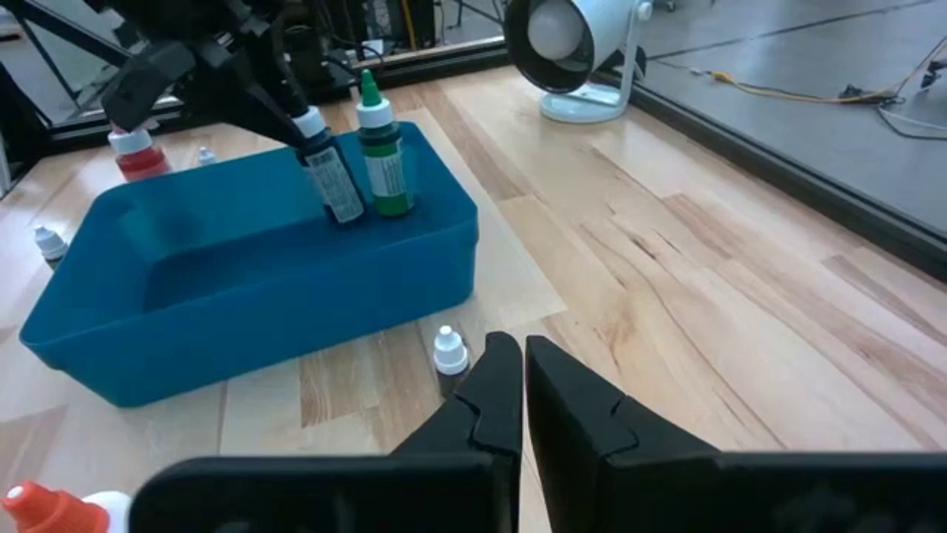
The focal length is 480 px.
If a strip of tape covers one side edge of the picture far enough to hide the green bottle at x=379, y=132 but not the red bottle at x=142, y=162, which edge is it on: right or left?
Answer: Right.
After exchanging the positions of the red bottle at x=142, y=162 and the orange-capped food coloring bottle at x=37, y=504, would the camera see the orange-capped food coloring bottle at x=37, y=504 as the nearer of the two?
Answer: No.
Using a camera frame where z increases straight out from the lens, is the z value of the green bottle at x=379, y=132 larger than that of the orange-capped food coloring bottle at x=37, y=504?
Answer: Yes.
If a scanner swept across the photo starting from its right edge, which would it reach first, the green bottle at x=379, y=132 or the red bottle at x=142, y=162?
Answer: The green bottle.
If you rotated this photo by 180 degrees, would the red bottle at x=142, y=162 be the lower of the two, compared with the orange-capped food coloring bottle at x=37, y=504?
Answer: Yes.
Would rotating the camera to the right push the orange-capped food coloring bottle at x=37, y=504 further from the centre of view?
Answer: Yes.
